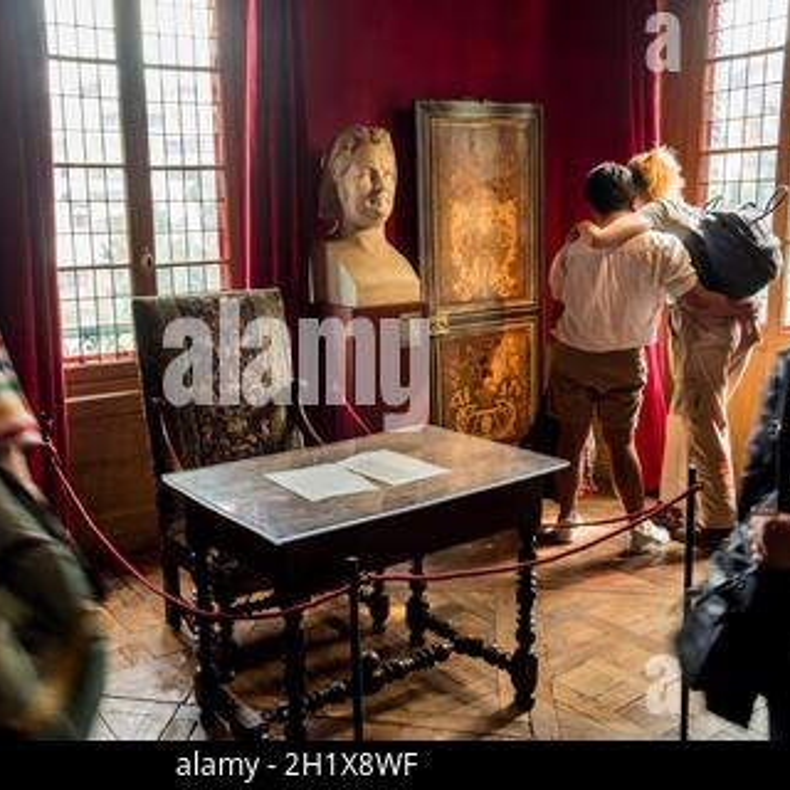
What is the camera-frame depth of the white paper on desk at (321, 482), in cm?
247.9
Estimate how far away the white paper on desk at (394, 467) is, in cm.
258.9
